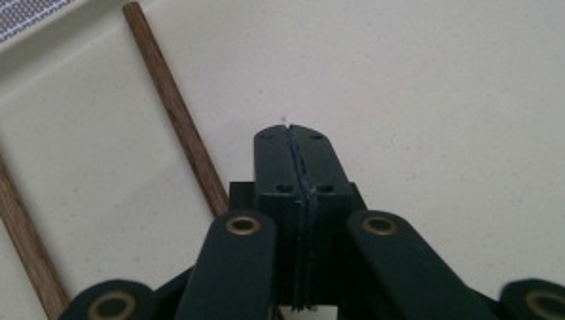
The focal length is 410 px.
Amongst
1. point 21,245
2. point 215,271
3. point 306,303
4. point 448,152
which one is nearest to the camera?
point 215,271

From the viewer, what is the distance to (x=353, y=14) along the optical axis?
15.9cm

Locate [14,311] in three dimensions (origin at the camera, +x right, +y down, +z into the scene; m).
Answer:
(-0.072, 0.041, 0.106)

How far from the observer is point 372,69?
149 mm

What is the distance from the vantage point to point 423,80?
0.490ft

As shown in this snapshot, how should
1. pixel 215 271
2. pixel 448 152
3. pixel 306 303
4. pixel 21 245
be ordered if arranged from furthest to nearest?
pixel 448 152 > pixel 21 245 > pixel 306 303 > pixel 215 271

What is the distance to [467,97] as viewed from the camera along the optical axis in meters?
0.148

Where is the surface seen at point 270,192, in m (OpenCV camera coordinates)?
(-0.002, 0.006, 0.078)

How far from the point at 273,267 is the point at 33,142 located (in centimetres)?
10.3

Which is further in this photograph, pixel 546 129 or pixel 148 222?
pixel 546 129

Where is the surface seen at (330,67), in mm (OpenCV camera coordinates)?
(17, -33, 148)

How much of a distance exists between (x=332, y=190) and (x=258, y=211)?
0.047ft

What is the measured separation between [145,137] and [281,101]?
0.154ft

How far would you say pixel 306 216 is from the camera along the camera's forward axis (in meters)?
0.078

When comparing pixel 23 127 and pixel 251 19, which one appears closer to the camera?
pixel 23 127

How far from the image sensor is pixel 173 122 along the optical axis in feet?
0.432

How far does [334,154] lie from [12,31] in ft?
0.439

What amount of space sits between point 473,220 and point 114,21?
13.9 cm

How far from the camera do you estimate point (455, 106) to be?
146mm

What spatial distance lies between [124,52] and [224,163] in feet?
0.187

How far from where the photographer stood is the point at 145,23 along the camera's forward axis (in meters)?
0.144

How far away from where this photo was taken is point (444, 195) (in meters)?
0.133
